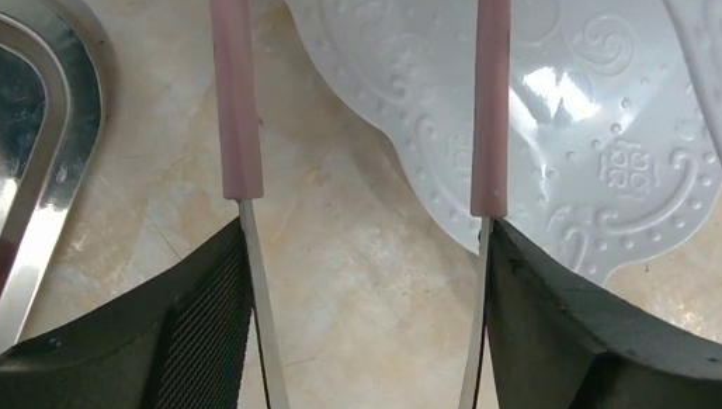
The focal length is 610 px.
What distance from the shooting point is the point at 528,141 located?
0.22 metres

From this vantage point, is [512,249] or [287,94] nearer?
[512,249]

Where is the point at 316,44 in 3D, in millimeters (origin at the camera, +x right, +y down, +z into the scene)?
(-14, -49, 184)

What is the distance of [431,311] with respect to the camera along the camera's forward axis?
0.24 m

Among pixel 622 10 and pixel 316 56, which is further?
pixel 622 10

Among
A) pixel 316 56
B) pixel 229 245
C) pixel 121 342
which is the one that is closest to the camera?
pixel 121 342

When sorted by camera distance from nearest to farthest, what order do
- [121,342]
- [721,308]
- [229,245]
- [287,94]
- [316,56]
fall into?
[121,342] < [229,245] < [316,56] < [287,94] < [721,308]

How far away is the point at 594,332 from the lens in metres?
0.08

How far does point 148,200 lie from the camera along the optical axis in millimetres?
209

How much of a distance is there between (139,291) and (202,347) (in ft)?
0.04

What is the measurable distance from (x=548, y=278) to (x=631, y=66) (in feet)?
0.48

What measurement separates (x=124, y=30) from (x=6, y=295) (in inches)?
3.83

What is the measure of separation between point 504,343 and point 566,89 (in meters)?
0.12

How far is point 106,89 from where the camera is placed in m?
0.20

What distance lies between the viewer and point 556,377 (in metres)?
0.10

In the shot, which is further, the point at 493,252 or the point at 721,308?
the point at 721,308

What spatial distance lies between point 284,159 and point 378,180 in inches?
1.37

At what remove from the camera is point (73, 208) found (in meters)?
0.21

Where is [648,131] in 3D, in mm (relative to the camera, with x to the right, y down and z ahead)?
(108, -27, 224)

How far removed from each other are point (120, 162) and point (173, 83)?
0.106ft

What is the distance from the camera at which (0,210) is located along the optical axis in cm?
20.2

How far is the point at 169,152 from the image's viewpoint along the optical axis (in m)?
0.21

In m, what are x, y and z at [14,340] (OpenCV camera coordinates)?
(-0.117, 0.046, 0.210)
